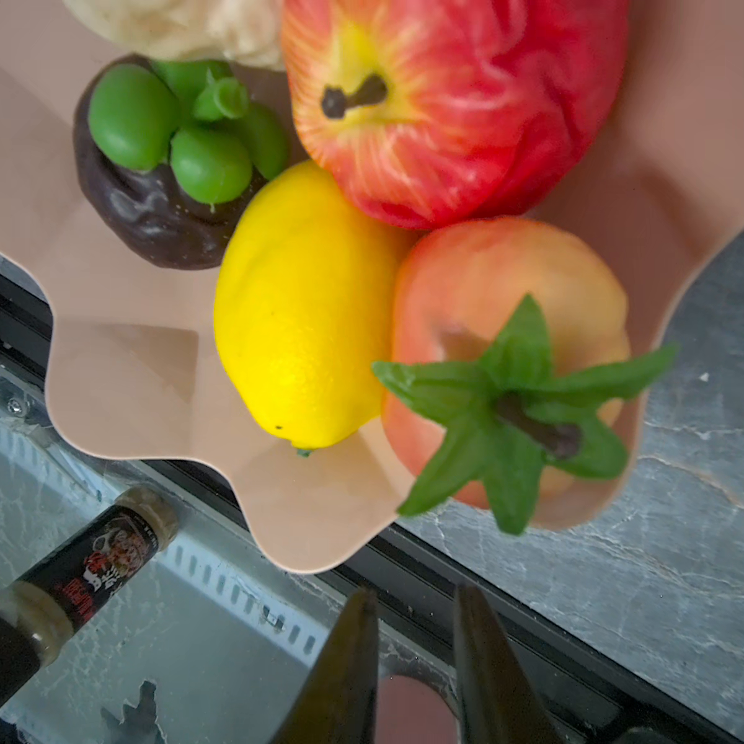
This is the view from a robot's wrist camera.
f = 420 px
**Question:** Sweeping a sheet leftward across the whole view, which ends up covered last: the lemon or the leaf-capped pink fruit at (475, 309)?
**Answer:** the lemon

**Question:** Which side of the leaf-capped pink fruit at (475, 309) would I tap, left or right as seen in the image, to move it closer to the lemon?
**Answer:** right

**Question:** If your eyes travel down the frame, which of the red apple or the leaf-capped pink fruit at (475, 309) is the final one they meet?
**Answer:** the leaf-capped pink fruit

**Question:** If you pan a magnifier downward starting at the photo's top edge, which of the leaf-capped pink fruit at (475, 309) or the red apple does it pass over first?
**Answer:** the red apple

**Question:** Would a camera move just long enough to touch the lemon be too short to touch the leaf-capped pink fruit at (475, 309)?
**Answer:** no

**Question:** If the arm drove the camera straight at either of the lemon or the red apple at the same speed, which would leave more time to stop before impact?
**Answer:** the lemon

